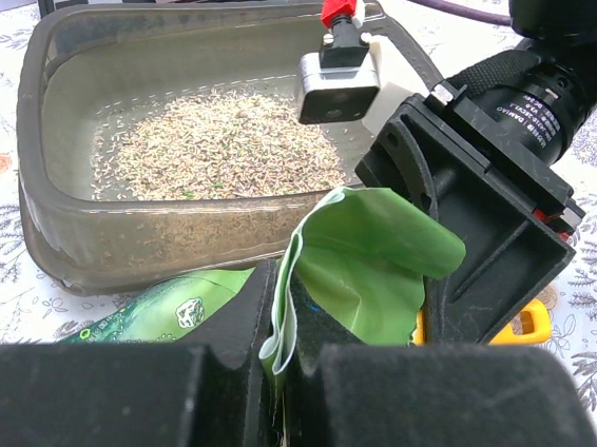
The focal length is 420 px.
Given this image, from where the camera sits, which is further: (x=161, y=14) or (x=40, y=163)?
(x=161, y=14)

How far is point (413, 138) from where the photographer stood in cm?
18.9

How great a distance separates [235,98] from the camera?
0.435 m

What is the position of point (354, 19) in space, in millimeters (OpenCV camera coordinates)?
(28, -103, 209)

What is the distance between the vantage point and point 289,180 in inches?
14.77

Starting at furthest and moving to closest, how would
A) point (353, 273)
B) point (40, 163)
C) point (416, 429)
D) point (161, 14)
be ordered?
point (161, 14), point (40, 163), point (353, 273), point (416, 429)

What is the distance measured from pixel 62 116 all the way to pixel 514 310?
38.0 cm

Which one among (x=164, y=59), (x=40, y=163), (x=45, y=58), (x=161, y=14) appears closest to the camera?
(x=40, y=163)

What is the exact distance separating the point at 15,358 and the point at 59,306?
33.3 centimetres

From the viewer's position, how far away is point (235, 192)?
36.5 cm

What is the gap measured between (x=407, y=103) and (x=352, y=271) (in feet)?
0.286

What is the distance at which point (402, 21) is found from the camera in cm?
53.4

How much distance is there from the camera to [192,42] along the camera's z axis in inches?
15.81

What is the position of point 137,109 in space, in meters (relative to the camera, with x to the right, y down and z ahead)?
(-0.166, -0.118, 0.418)

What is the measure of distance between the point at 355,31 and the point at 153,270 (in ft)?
0.607

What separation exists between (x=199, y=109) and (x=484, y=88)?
0.948 ft

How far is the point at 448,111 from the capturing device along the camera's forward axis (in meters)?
0.192

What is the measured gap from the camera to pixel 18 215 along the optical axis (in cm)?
35.2

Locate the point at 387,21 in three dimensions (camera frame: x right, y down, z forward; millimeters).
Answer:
(86, -195, 400)

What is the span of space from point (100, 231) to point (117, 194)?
141 millimetres

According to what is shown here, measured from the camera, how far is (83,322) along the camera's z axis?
0.312 metres

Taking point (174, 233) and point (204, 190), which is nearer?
point (174, 233)

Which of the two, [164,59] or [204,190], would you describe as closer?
[204,190]
